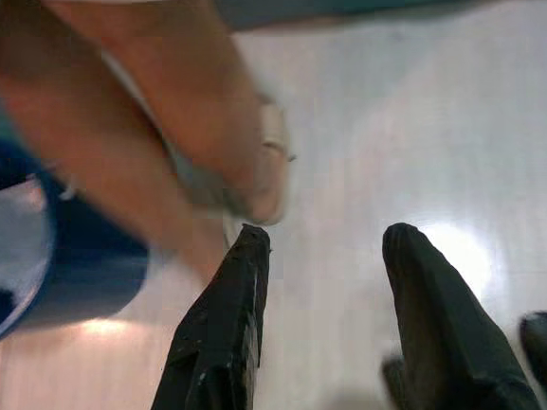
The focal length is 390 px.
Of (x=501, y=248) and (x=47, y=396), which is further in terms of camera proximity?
(x=47, y=396)

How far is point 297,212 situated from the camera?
0.705m

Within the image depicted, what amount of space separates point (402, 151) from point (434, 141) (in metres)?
0.058

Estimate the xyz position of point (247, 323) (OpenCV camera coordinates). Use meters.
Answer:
(-0.005, 0.022, 0.072)

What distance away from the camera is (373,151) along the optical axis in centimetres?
68.0

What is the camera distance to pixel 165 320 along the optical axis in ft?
2.315

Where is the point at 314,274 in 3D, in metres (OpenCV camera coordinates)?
(0.071, 0.119, 0.657)

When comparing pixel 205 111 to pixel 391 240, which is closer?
pixel 391 240

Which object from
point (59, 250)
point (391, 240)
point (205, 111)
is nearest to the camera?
point (391, 240)

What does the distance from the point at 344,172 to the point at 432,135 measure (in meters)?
0.167

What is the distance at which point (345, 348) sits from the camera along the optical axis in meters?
0.621

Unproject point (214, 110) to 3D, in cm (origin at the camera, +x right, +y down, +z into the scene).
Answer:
(-5.2, -8.4, 34.3)

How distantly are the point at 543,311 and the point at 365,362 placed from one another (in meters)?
0.284

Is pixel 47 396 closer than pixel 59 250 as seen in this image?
No

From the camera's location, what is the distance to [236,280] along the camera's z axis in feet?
0.261

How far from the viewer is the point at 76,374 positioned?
0.723 m

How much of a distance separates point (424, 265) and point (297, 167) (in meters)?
0.653

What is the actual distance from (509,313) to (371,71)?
1.579 feet

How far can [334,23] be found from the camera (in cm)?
77.7

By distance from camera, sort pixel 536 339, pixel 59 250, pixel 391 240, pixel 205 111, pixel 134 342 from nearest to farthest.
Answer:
1. pixel 391 240
2. pixel 205 111
3. pixel 59 250
4. pixel 536 339
5. pixel 134 342

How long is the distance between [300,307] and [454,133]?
40.5 cm

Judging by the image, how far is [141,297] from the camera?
2.379 ft

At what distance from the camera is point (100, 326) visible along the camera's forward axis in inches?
28.73
